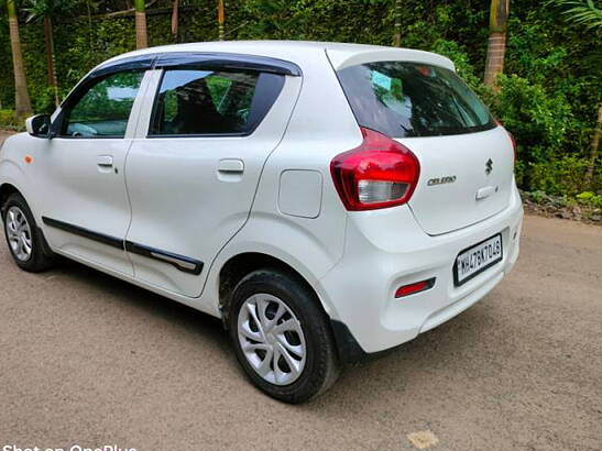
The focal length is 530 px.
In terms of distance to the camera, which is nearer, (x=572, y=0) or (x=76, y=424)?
(x=76, y=424)

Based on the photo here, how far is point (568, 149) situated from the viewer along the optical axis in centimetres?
779

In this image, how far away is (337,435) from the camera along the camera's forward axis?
2428 mm

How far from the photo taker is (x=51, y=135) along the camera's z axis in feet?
12.7

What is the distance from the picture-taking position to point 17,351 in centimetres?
310

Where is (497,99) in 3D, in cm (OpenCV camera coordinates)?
(246, -157, 663)

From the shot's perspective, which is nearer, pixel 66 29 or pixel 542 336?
pixel 542 336

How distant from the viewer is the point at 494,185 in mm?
2908

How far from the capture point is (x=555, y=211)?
6235mm

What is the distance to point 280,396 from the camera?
264 centimetres

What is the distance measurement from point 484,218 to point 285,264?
1.11m

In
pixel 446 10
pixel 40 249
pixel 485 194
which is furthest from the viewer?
pixel 446 10

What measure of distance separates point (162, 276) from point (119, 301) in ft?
2.74

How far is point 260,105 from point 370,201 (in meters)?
0.82

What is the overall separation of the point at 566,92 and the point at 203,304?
22.2 feet

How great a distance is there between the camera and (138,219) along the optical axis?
3.25 metres

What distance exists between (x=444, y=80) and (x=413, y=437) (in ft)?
6.27

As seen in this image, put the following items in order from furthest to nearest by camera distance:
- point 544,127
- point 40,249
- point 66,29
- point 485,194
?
point 66,29
point 544,127
point 40,249
point 485,194

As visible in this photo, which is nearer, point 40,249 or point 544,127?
point 40,249

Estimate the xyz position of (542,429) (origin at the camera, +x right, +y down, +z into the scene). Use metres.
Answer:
(1.11, 0.94, 2.46)

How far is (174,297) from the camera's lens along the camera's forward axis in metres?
3.15

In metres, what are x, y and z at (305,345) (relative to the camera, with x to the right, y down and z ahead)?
(0.02, 0.56, 2.48)

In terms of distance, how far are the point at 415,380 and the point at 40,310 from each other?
2.56 meters
